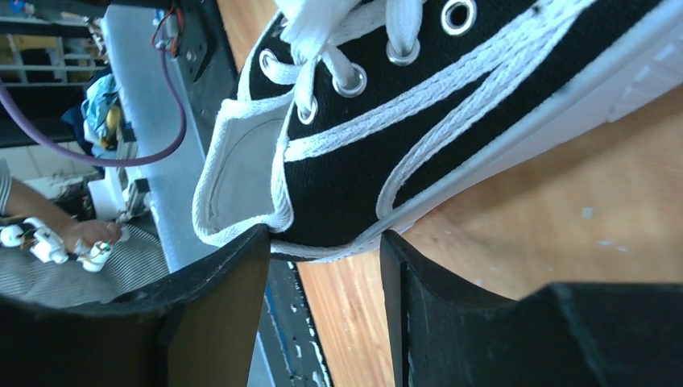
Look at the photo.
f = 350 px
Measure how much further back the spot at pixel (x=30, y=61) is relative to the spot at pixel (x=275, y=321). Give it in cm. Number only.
266.6

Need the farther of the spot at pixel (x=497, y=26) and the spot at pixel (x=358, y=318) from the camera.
spot at pixel (x=358, y=318)

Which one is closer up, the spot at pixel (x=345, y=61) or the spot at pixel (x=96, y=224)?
spot at pixel (x=345, y=61)

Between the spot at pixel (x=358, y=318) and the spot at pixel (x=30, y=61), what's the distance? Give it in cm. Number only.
406.9

